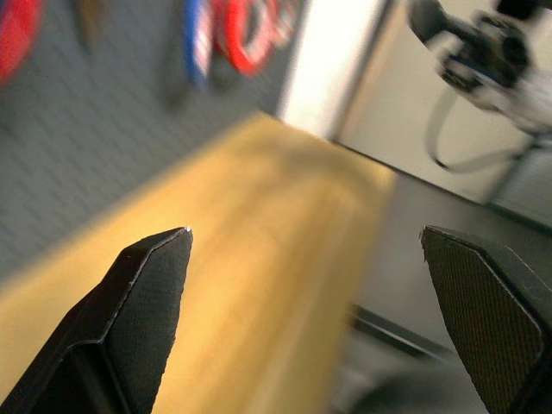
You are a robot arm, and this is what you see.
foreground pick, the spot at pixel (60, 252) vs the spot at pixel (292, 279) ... spot at pixel (60, 252)
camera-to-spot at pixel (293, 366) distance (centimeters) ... 31.1
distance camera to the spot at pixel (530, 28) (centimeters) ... 29.7
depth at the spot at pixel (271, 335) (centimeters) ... 32.9
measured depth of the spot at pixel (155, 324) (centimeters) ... 7.6
